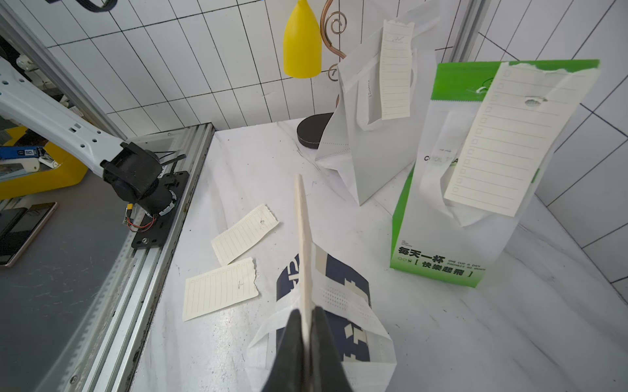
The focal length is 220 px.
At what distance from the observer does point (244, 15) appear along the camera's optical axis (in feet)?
1.637

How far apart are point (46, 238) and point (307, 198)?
0.616 metres

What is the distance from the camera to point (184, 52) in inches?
21.47

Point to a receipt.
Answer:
(303, 237)

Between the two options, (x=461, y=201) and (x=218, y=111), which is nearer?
(x=461, y=201)

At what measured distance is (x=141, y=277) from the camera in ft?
1.372

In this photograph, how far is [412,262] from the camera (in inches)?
13.11

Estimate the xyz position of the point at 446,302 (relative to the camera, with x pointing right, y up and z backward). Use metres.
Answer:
(0.211, -0.148, -0.325)

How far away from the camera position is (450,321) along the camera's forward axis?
1.021 feet

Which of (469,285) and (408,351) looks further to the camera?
(469,285)

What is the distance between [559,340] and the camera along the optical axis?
283mm

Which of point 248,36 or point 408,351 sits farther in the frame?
point 248,36

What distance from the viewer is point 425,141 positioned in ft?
0.827

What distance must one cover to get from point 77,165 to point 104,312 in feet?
1.441

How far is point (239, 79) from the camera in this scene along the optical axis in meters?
0.601

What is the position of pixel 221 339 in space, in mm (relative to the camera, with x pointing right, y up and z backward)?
(-129, -207, -339)

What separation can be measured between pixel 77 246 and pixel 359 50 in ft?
2.208

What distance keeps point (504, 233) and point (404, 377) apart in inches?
8.25
